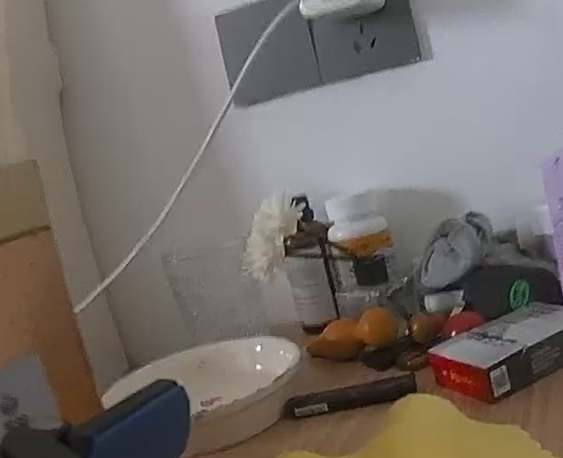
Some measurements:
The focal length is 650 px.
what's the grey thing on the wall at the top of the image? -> a wall power socket panel
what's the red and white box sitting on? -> The red and white box is sitting on the wooden tabletop.
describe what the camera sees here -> A cluttered wooden table against a white wall, with a pale bowl, bottles, a white flower, small orange items and a red and white box, below a grey wall socket with a white charger plugged in.
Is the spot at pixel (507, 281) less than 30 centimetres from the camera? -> Nope
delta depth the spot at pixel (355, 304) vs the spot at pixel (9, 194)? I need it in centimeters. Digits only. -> 21.3
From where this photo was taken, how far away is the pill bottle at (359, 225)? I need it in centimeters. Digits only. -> 50.2
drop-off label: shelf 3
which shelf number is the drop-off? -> The drop-off is shelf 3.
